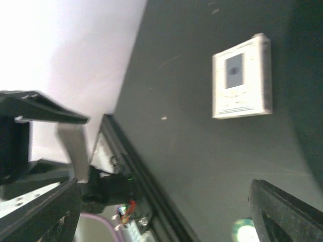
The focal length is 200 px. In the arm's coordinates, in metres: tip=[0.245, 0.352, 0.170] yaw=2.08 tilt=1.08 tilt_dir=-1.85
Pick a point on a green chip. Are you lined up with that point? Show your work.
Green chip: pixel (244, 229)
Going straight down, the gripper lands at: (299, 177)
Offset right in the image ≈ -0.046 m
Offset up in the image ≈ -0.051 m
Image right, in the arm's axes = (cos(yaw), sin(yaw)) = (cos(2.08), sin(2.08)) = (-0.487, 0.873)
Image up, in the arm's axes = (-sin(yaw), cos(yaw)) = (-0.873, -0.487)
Move = offset right · image right + offset up · image up = -0.046 · (-0.487, 0.873) + (-0.051) · (-0.873, -0.487) = (0.067, -0.015) m
New position = tip + move = (0.245, 0.352) + (0.067, -0.015) = (0.312, 0.337) m
Distance to move = √(0.067² + (-0.015)²) = 0.069 m
Lined up (within 0.02 m)? 0.069 ≥ 0.02, so no
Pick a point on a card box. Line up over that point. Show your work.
Card box: pixel (242, 83)
Going straight down, the gripper lands at: (299, 177)
Offset right in the image ≈ -0.037 m
Offset up in the image ≈ 0.106 m
Image right, in the arm's axes = (cos(yaw), sin(yaw)) = (cos(2.08), sin(2.08)) = (-0.487, 0.873)
Image up, in the arm's axes = (-sin(yaw), cos(yaw)) = (-0.873, -0.487)
Move = offset right · image right + offset up · image up = -0.037 · (-0.487, 0.873) + 0.106 · (-0.873, -0.487) = (-0.075, -0.084) m
New position = tip + move = (0.245, 0.352) + (-0.075, -0.084) = (0.170, 0.268) m
Distance to move = √((-0.075)² + (-0.084)²) = 0.113 m
Already lined up (within 0.02 m)? 0.113 ≥ 0.02, so no
